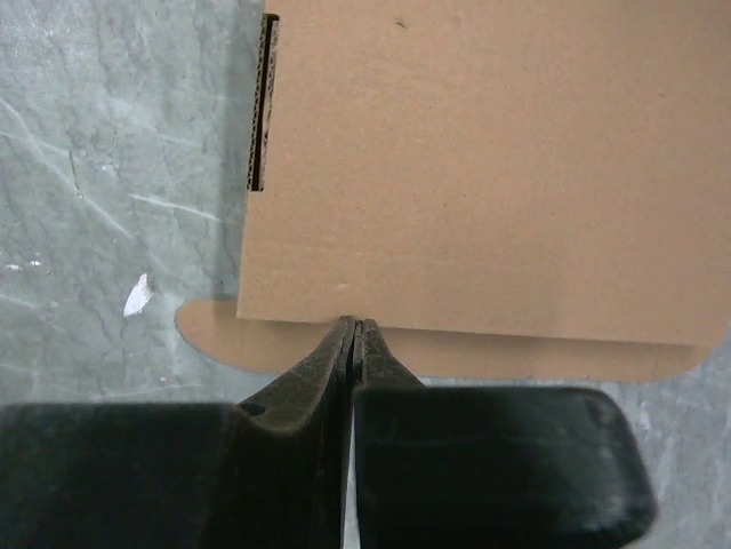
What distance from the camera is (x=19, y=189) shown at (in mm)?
147

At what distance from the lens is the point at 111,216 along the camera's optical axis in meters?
0.155

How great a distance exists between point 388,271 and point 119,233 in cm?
9.6

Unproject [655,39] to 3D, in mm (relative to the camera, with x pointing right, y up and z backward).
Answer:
(98, 81, -156)

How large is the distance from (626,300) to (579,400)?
0.159m

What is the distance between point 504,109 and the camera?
149mm

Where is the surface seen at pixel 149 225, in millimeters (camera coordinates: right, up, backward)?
(-80, 16, -158)

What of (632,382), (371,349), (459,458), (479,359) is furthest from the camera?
(632,382)

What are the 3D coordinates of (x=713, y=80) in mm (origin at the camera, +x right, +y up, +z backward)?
(124, 70, -162)

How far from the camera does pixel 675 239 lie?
17.1 centimetres

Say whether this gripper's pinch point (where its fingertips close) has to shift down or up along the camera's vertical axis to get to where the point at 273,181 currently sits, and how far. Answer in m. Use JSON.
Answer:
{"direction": "up", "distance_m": 0.045}

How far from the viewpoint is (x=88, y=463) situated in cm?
3.1

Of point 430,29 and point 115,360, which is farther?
point 115,360

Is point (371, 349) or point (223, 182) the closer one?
point (371, 349)

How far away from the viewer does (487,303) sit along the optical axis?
0.524 feet

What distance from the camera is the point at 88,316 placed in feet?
0.524

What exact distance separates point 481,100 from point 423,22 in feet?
0.100

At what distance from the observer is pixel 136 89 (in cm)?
14.9

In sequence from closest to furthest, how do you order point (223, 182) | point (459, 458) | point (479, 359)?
point (459, 458) < point (223, 182) < point (479, 359)

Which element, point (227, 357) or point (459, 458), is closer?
point (459, 458)

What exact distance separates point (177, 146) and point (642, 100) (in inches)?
6.49

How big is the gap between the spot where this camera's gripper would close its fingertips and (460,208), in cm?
5.0

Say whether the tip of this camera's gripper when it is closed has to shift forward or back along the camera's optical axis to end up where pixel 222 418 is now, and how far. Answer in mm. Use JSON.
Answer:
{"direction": "back", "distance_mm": 114}

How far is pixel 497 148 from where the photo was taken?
0.151 m

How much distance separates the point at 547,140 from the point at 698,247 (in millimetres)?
78

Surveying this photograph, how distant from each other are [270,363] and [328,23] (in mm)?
122

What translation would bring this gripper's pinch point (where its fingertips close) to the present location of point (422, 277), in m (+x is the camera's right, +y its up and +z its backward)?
(0.019, 0.015, -0.004)
